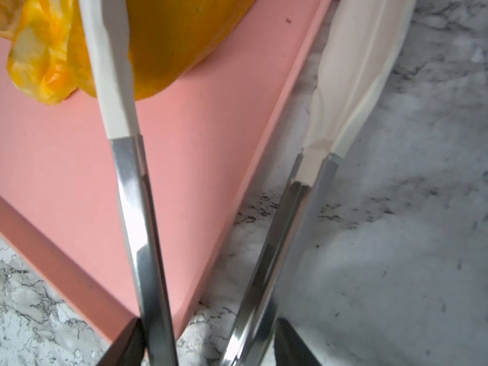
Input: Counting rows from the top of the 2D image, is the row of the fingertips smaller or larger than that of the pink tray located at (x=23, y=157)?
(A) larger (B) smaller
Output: A
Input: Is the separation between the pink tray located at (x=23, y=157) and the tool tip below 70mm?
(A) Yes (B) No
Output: B
